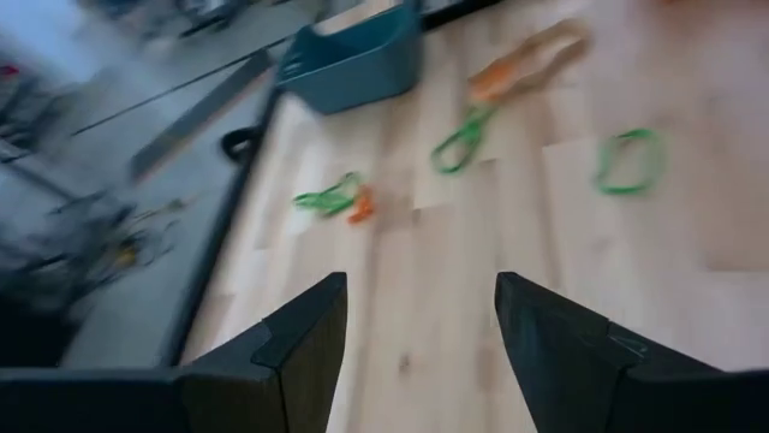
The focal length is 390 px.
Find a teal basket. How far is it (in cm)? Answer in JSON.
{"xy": [349, 67], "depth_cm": 47.7}
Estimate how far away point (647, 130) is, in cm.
32.9
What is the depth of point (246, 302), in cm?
44.1
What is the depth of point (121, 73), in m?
4.711
